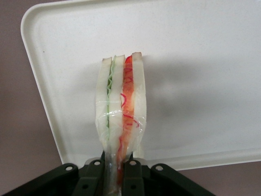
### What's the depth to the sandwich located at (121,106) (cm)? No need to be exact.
15cm

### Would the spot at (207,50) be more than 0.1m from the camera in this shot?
Yes

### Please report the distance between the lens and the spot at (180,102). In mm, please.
241mm

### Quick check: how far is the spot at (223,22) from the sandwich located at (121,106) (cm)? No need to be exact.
18cm

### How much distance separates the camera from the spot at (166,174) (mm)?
102mm

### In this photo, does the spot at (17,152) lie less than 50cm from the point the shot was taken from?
Yes

